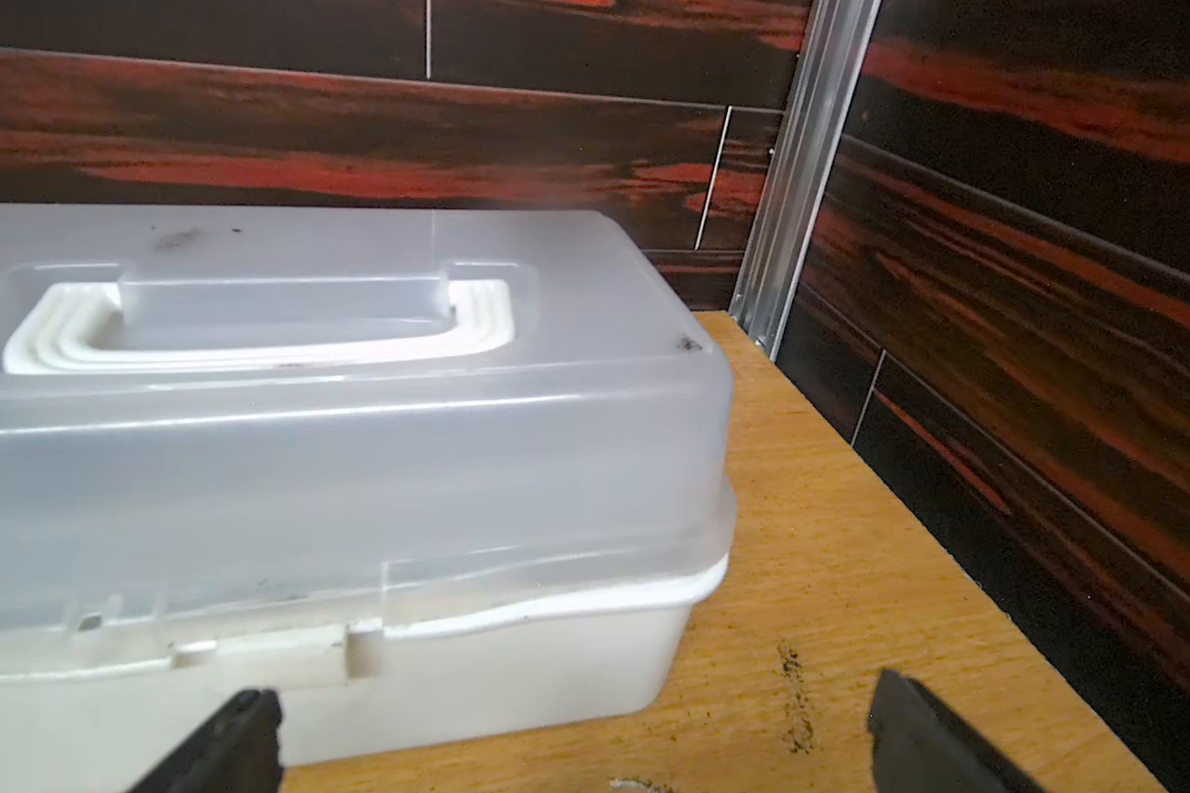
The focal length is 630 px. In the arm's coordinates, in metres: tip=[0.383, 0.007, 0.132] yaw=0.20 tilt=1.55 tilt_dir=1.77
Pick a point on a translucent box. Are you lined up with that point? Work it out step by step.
Translucent box: pixel (189, 466)
Going straight down, the gripper lands: below the image
Gap right in the image ≈ -0.093 m
Gap up in the image ≈ 0.066 m
Image right, in the arm's axes = (cos(yaw), sin(yaw)) = (cos(0.20), sin(0.20)) = (0.980, 0.199)
Image up, in the arm's axes = (-sin(yaw), cos(yaw)) = (-0.199, 0.980)
Move = gap right × image right + gap up × image up = -0.093 × (0.980, 0.199) + 0.066 × (-0.199, 0.980) = (-0.104, 0.046) m
New position = tip + move = (0.383, 0.007) + (-0.104, 0.046) = (0.279, 0.053) m
Length of the move = √((-0.104)² + 0.046²) = 0.114 m
Lined up (within 0.02 m)? 0.114 ≥ 0.02, so no
